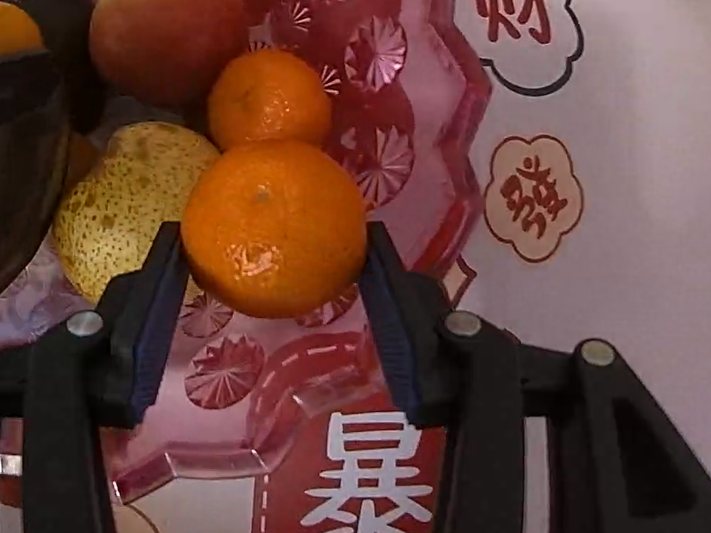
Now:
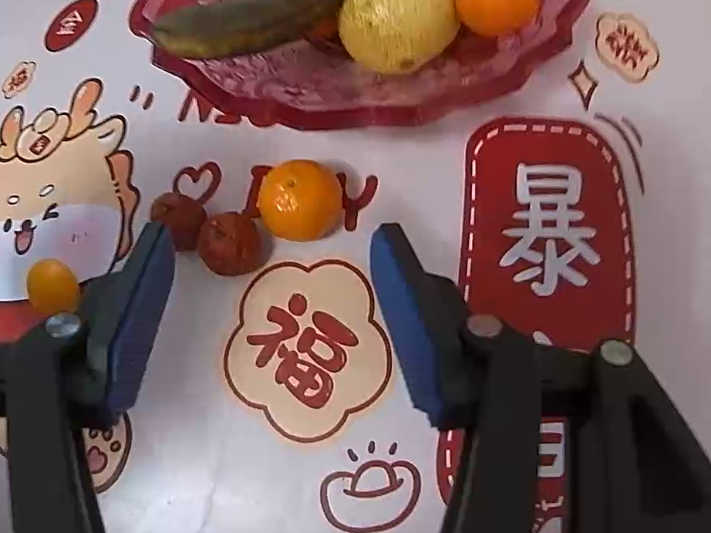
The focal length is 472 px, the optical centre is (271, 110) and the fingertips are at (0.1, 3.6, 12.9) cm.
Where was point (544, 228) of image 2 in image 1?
[360, 488]
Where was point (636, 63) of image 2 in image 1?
[545, 227]
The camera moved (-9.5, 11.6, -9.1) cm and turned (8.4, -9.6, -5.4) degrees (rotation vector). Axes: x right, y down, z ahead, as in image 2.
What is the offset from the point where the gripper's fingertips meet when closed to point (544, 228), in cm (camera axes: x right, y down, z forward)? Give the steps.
Match in image 1: (360, 488)
Lens distortion: too large to triangulate
Depth: about 20.3 cm
Right of the camera: about 13.6 cm
Down from the camera: about 5.9 cm
Offset = (right, down, depth) - fingertips = (13.6, 5.9, 20.3) - (0.1, 3.6, 12.9) = (13.5, 2.3, 7.4) cm
Between the fingers? no
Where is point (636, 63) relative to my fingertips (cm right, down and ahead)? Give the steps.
Match in image 1: (545, 227)
Lens distortion: too large to triangulate
Depth: about 23.3 cm
Right of the camera: about 23.2 cm
Down from the camera: about -3.0 cm
Offset = (right, down, depth) - fingertips = (23.2, -3.0, 23.3) - (0.1, 3.6, 12.9) = (23.1, -6.6, 10.4) cm
Between the fingers? no
